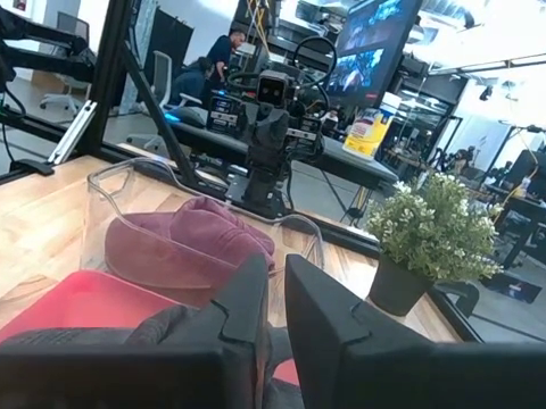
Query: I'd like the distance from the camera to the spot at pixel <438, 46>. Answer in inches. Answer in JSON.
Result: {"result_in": 192.2}
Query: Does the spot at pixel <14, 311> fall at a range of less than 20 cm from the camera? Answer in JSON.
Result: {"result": false}
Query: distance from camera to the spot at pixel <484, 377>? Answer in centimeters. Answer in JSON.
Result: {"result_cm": 3.6}
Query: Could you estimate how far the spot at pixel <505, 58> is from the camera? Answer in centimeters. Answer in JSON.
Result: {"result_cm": 465.7}
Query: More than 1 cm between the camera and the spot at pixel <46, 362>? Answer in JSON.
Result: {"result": true}
